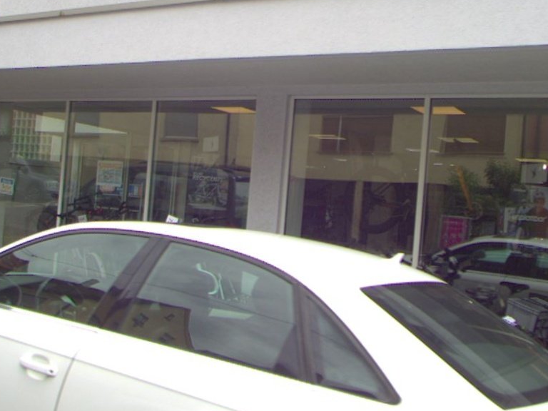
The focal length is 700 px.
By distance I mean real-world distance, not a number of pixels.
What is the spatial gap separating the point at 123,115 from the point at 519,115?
6.38 m

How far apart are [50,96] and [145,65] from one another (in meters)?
3.19

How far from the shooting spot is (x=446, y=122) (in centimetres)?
995

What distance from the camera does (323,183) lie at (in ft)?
84.3

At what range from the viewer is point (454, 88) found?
639 centimetres

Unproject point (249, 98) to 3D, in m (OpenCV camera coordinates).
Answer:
(-0.27, -1.10, 7.56)

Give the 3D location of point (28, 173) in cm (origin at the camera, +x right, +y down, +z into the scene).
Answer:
(-539, -67, 1528)

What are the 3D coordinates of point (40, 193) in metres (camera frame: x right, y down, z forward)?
(-5.28, -0.28, 15.77)

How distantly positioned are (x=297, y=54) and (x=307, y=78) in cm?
105

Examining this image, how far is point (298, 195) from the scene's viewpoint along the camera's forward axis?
7.49 metres

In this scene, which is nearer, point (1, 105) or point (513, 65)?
point (513, 65)

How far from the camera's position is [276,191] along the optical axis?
23.8 ft

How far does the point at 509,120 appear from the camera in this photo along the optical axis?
9.21 metres

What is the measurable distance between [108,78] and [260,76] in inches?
70.7

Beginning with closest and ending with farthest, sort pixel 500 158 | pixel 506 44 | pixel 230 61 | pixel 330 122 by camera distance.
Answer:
pixel 506 44 < pixel 230 61 < pixel 330 122 < pixel 500 158

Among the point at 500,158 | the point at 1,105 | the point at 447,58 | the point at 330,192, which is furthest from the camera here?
the point at 330,192

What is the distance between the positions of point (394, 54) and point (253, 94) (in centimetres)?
252

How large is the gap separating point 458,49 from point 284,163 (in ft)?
8.86

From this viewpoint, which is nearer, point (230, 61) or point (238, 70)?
point (230, 61)

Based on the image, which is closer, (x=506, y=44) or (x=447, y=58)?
(x=506, y=44)

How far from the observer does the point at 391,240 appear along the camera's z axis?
1235 cm

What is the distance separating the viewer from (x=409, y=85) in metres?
6.52

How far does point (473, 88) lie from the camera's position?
6.31 m
